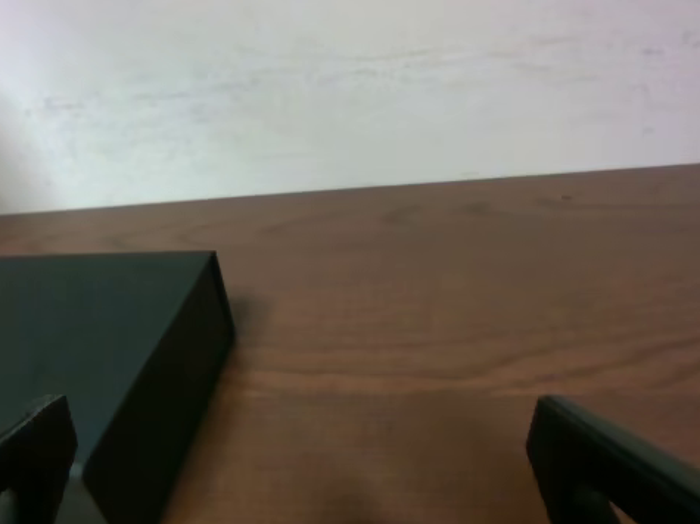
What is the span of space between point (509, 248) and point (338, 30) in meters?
0.296

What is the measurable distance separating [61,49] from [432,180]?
1.563 feet

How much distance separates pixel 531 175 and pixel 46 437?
0.605 metres

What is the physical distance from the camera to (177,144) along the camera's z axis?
58.9 centimetres

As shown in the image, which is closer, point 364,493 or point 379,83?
point 364,493

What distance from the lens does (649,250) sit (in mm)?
446

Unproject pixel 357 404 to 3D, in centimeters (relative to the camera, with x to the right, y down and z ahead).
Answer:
(0.4, 9.3, 31.5)

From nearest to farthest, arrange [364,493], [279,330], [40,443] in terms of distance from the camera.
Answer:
1. [40,443]
2. [364,493]
3. [279,330]

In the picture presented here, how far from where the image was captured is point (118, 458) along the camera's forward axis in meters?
0.214

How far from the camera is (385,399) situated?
31.7 centimetres

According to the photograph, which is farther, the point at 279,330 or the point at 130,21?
the point at 130,21

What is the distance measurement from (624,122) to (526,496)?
0.477 metres

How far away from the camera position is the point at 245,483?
0.269 metres

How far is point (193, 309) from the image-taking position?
0.985ft

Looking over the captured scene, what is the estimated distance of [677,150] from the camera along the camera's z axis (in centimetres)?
59.3

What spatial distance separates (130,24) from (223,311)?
380 mm

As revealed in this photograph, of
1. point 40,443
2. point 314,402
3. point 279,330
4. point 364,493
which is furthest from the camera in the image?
point 279,330

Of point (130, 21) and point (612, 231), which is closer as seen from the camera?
point (612, 231)

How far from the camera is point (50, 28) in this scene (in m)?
0.516

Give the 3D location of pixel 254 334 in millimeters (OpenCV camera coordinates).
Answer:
(-78, 59, 381)

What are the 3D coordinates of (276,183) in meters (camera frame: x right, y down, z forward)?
(-0.097, -0.103, 0.618)

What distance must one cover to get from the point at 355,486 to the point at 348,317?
15.0 cm

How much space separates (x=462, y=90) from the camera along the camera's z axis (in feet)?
1.834
